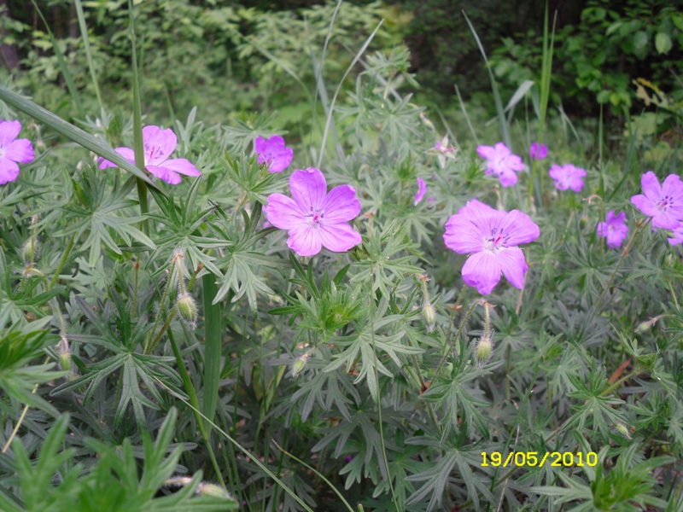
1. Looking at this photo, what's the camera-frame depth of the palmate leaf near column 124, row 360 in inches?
11.1 inches.
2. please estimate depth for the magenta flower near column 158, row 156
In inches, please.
12.2 inches.
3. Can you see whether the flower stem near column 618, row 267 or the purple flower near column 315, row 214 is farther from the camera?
The flower stem.
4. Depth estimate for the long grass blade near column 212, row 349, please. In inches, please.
11.6 inches.
